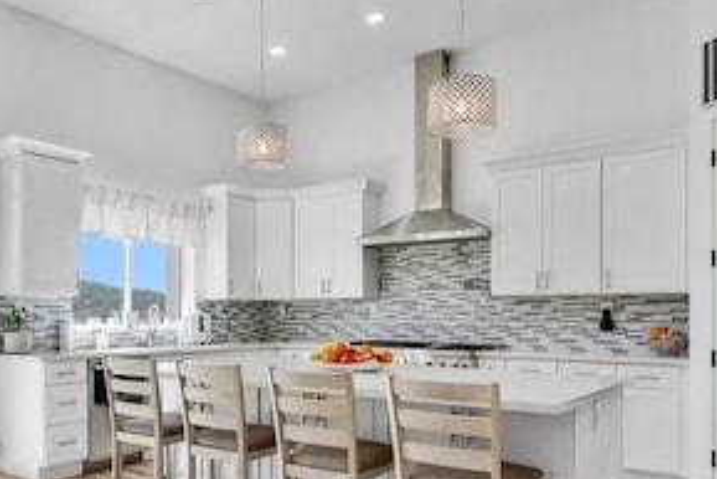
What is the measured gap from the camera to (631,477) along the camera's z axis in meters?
4.96

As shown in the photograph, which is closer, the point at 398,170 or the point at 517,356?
the point at 517,356

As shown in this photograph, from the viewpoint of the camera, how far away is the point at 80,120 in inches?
215

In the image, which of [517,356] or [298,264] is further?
[298,264]

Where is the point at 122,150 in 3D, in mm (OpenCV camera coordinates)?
(-2095, -781, 5849)

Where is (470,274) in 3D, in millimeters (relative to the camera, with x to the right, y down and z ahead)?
(905, 328, 6245)

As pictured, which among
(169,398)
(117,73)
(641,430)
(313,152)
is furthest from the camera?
(313,152)

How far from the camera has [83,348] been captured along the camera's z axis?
5337 mm

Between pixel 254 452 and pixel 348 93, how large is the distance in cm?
483

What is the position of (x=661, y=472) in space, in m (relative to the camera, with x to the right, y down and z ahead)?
(1.92, 1.55, 4.82)

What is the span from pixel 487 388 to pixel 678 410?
299 centimetres

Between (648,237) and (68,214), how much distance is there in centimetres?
418

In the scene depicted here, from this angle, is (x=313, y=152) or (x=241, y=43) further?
(x=313, y=152)

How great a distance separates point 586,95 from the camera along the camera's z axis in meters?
5.96

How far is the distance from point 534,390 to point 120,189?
4229mm

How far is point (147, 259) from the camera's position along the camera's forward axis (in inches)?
247

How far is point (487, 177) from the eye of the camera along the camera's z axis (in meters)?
6.20

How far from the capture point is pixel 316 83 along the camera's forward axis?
23.3 ft

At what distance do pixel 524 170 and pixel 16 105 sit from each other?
3951 mm

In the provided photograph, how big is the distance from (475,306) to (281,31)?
2.84 metres

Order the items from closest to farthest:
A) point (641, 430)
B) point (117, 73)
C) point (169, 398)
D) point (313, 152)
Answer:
point (169, 398), point (641, 430), point (117, 73), point (313, 152)

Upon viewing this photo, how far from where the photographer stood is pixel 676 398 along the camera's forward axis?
4.83 meters

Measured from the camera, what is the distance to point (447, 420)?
238 cm
